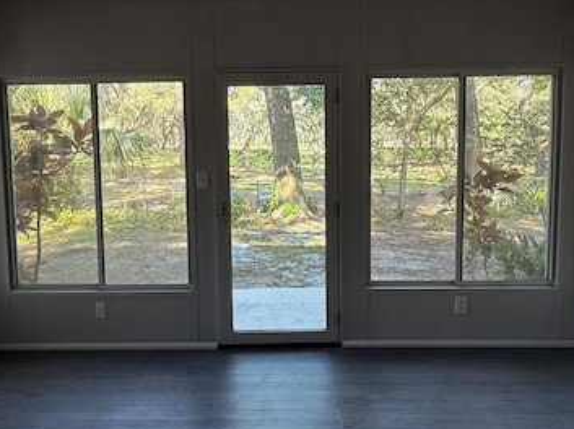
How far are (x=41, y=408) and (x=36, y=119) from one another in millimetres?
2015

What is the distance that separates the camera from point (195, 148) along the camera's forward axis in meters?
3.58

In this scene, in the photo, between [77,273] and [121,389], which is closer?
[121,389]

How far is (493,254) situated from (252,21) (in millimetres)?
2514

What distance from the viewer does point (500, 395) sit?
123 inches

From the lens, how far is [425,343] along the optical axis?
12.5ft

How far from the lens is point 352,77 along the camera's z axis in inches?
138

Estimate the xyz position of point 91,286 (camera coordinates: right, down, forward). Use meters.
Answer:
(-1.51, 0.54, 3.78)

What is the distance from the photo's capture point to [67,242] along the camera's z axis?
12.3ft

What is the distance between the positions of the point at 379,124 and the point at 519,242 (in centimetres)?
139

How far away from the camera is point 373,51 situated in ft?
11.4

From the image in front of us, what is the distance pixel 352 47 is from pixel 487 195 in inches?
59.1

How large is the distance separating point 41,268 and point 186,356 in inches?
52.0

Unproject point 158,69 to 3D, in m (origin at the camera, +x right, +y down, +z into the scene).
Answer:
(-0.95, -1.09, 3.48)

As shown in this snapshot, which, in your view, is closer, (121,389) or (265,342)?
(121,389)

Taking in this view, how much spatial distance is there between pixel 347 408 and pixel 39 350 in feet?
7.87

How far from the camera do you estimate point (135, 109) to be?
357cm

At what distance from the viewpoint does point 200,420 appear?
2.86 metres

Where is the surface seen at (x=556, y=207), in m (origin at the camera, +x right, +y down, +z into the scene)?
(2.00, -0.07, 3.65)

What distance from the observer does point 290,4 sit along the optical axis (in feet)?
11.2
